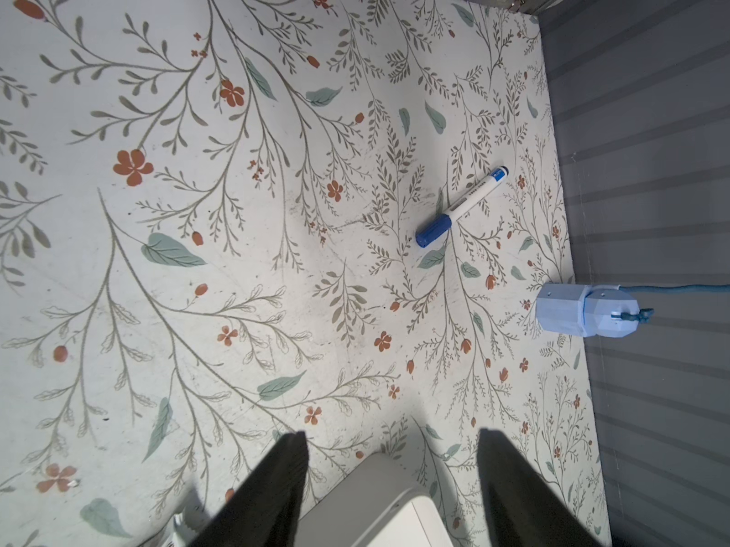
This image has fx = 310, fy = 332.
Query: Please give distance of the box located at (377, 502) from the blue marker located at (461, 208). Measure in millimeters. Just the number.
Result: 243
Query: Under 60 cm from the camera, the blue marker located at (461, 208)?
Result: yes
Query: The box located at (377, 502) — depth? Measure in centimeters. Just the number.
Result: 22.1
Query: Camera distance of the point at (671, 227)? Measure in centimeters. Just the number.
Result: 34.7
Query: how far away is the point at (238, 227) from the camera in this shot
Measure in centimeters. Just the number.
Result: 21.7
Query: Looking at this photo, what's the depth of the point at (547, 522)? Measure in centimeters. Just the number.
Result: 5.8
